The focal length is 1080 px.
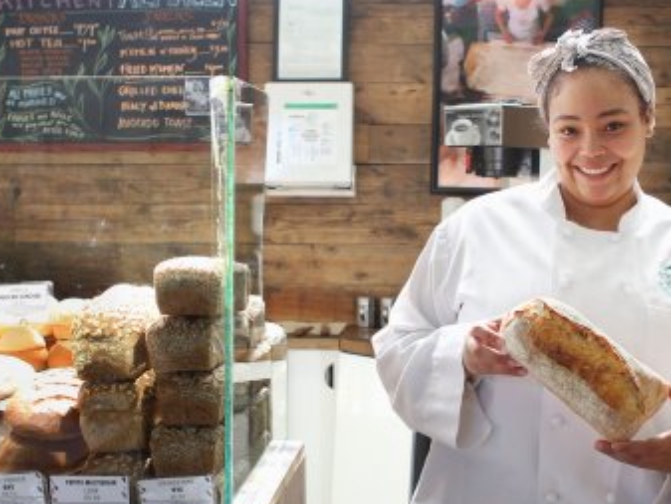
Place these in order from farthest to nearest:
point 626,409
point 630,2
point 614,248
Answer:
point 630,2
point 614,248
point 626,409

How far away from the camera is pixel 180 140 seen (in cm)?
154

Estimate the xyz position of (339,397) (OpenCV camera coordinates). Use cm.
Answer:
(1, 44, 328)

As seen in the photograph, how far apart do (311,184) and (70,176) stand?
202 cm

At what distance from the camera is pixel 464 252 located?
1615mm

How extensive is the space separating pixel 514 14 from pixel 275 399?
2028 millimetres

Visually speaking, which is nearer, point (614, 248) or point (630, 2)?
point (614, 248)

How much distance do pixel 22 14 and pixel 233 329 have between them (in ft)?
8.11

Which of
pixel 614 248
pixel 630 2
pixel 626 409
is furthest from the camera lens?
pixel 630 2

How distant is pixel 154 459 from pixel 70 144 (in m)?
0.48

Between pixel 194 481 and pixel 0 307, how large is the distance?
15.1 inches

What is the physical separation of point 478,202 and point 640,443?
500 mm

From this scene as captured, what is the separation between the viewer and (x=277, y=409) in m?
1.84

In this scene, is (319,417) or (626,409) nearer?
(626,409)

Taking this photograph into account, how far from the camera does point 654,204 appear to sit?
1.62 metres

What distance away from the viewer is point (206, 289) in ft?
4.78

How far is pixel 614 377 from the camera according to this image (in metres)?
1.31

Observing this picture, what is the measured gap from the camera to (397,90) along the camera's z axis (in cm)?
353

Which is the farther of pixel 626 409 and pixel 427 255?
pixel 427 255

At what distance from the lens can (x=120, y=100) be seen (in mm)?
1648

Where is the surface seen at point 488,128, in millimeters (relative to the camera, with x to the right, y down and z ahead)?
(402, -323, 2812)

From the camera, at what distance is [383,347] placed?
164 centimetres

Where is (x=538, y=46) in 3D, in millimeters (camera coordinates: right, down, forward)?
(654, -660, 3446)
